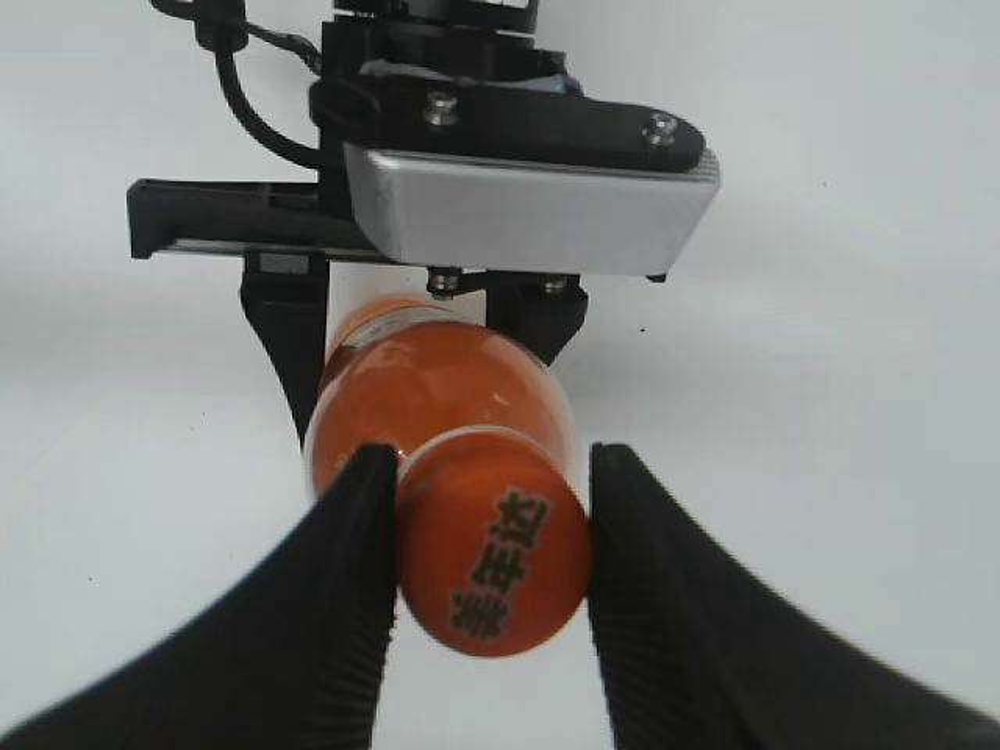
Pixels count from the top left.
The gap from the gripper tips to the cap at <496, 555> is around 10 millimetres.
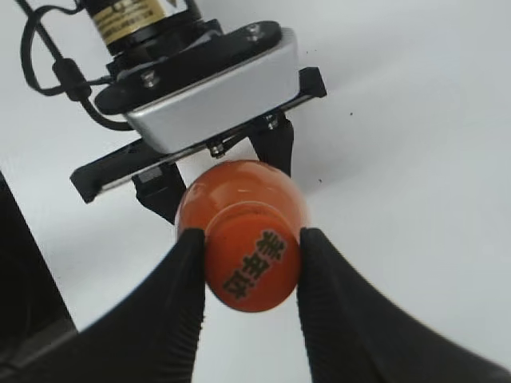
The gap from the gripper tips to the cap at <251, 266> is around 11 millimetres.
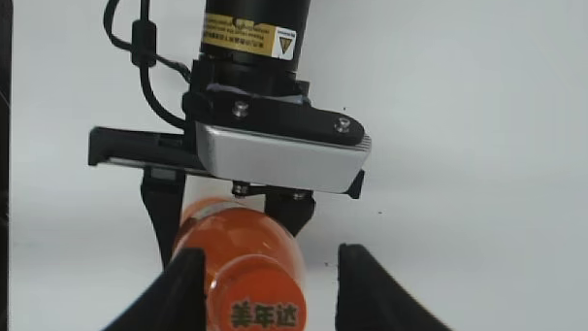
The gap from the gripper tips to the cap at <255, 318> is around 43 millimetres.
